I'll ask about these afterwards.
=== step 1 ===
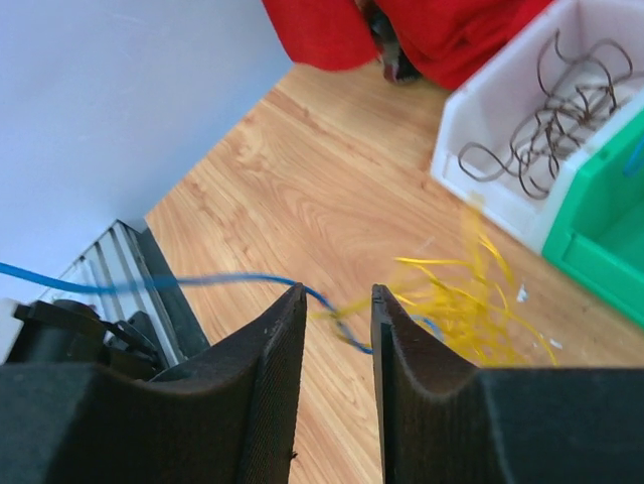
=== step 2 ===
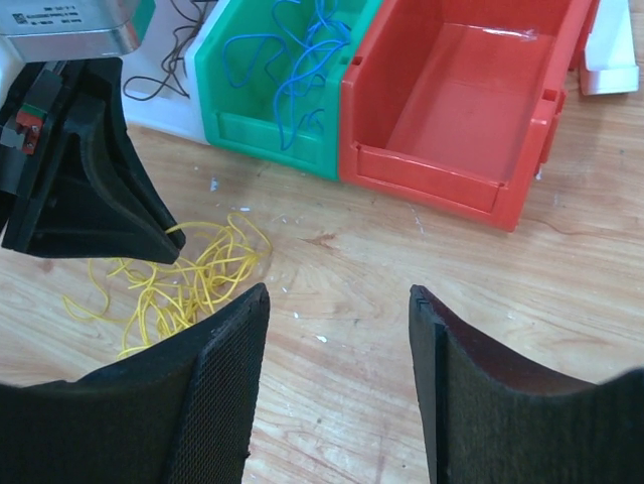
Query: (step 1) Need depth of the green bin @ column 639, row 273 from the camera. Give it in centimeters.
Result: 22.9 centimetres
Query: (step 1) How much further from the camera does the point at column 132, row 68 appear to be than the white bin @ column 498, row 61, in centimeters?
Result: 25.2 centimetres
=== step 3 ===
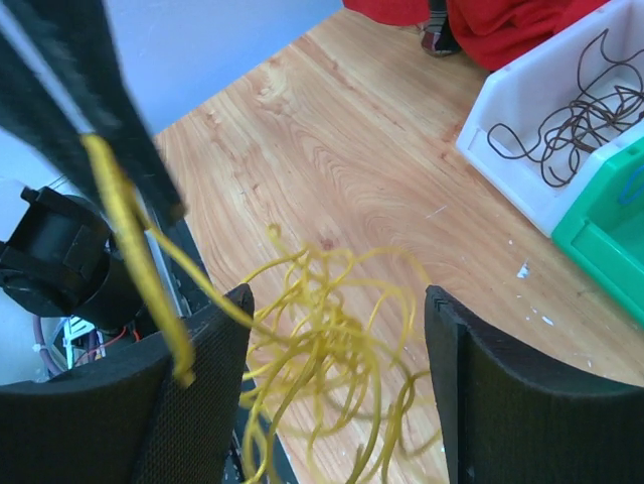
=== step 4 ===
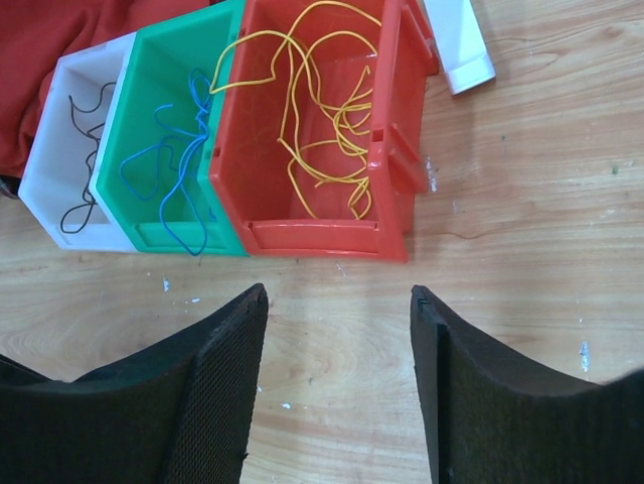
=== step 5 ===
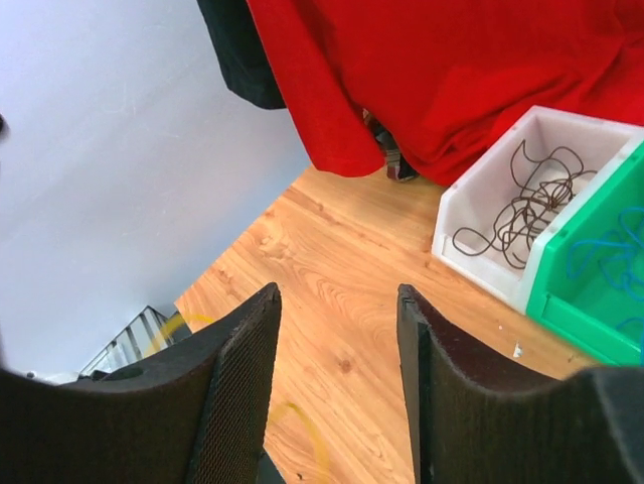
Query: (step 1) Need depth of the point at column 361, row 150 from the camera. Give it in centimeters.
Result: 47.2 centimetres
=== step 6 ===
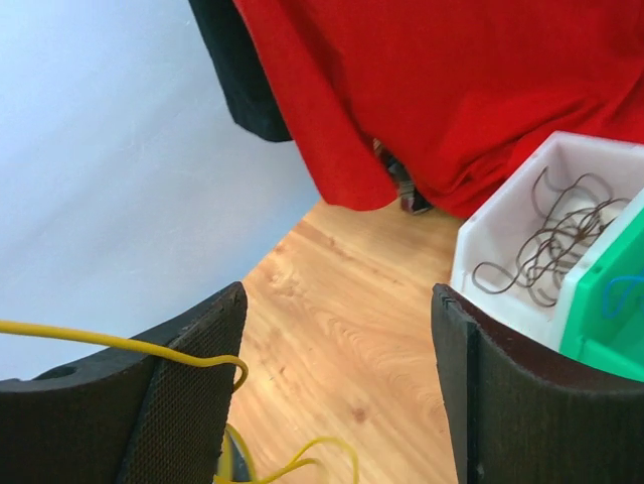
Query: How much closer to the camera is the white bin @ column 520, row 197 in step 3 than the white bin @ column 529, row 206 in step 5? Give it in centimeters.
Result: 11.2 centimetres
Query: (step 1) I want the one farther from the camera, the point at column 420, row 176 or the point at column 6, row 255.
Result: The point at column 6, row 255
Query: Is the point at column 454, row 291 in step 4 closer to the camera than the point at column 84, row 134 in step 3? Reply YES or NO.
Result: NO
